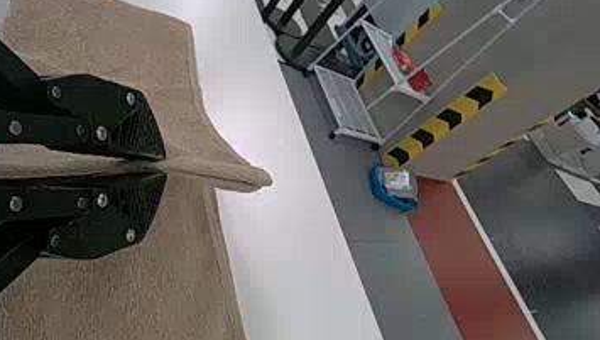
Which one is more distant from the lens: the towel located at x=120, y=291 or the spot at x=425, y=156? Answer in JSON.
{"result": "spot at x=425, y=156"}
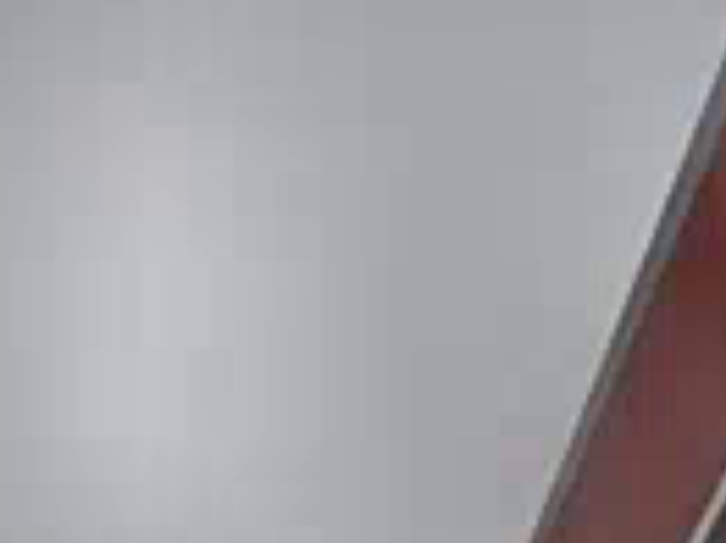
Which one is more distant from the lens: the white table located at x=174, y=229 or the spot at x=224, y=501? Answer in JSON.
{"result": "spot at x=224, y=501"}
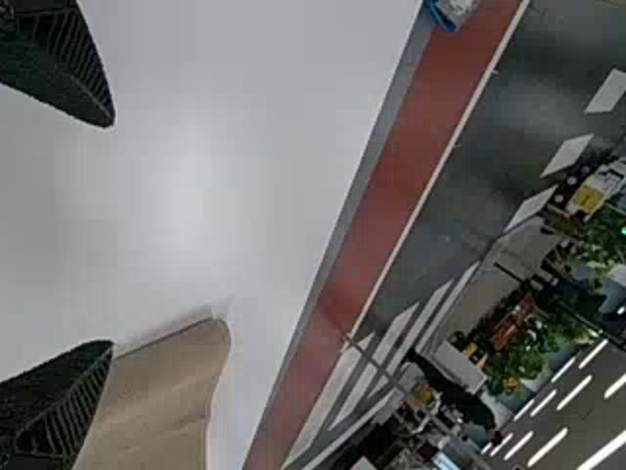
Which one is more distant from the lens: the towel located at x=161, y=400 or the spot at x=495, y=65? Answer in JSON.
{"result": "spot at x=495, y=65"}
